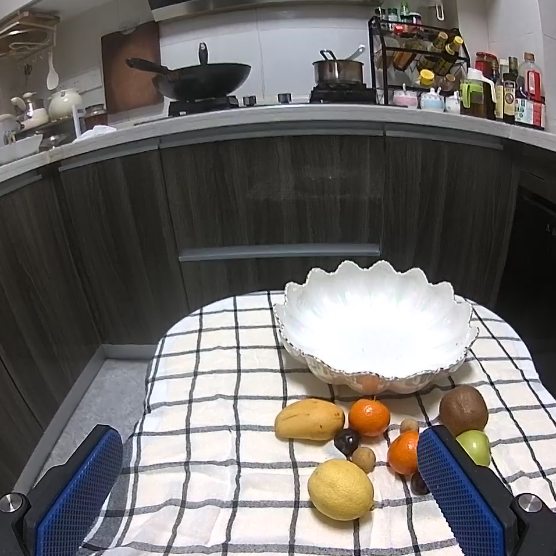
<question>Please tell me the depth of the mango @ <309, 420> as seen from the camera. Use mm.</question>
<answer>376 millimetres</answer>
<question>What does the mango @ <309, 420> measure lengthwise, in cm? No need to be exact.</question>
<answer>8 centimetres</answer>
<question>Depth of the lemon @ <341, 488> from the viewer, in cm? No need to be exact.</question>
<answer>28 centimetres</answer>
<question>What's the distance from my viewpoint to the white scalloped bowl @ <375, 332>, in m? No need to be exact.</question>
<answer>0.54 metres</answer>
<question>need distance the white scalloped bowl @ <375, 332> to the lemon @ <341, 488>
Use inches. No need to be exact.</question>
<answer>12 inches</answer>
